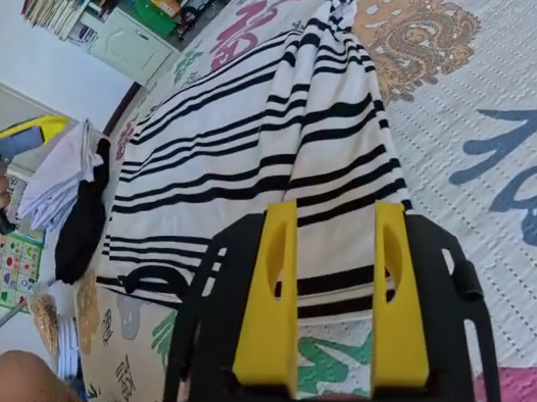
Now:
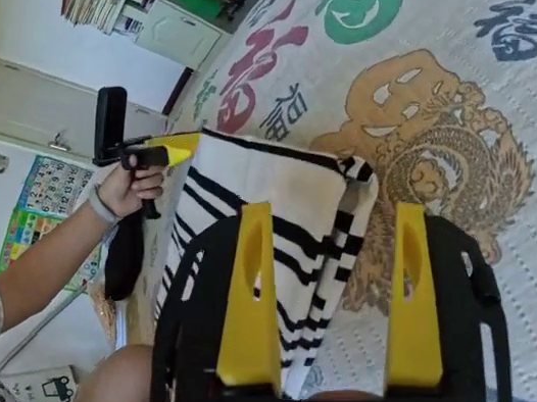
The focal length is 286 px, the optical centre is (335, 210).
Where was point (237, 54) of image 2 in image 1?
[223, 26]
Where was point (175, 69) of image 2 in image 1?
[123, 83]
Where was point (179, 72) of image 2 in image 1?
[126, 87]
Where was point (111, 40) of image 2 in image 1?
[64, 47]
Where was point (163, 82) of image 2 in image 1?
[110, 95]
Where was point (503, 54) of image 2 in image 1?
out of view
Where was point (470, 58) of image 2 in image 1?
out of view
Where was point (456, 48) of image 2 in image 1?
out of view
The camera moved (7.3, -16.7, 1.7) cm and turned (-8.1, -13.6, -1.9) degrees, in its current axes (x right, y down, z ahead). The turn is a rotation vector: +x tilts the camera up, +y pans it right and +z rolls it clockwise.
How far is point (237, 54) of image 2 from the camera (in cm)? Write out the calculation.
Match in image 1: (223, 26)
Lens distortion: too large to triangulate
Depth by eye: about 44.2 cm
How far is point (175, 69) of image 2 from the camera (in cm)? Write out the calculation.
Match in image 1: (123, 83)
Lens distortion: too large to triangulate
Depth by eye: about 215.7 cm
